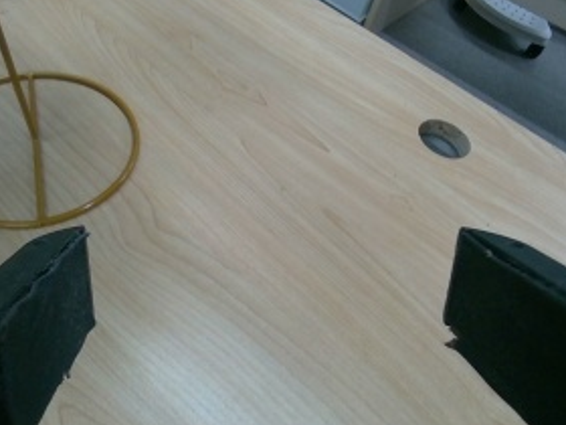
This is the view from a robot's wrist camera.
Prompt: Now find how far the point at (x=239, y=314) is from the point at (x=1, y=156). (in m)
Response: Straight line: 0.211 metres.

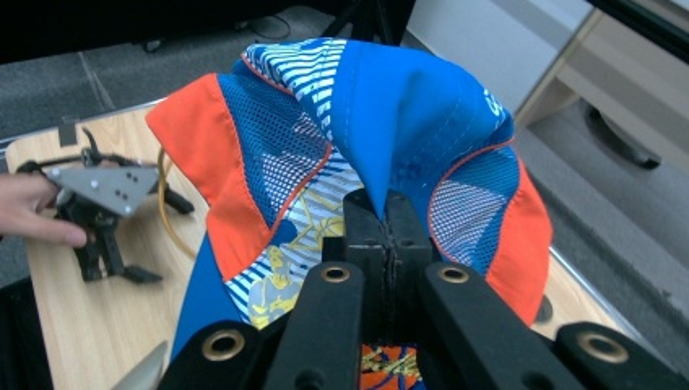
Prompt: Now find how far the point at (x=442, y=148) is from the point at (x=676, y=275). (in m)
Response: Straight line: 1.683 metres.

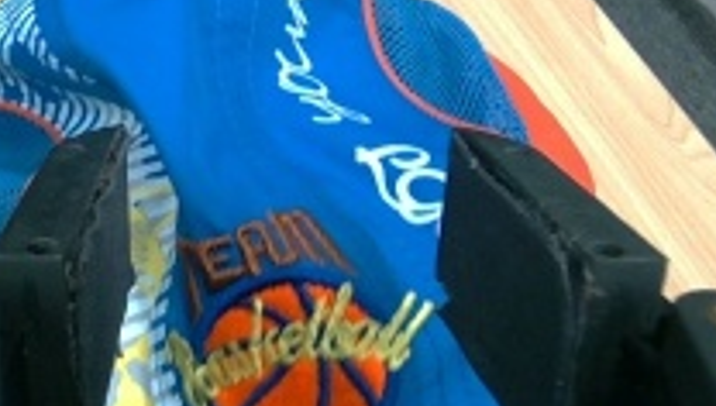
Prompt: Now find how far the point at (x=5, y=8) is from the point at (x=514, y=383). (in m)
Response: Straight line: 0.126 metres.

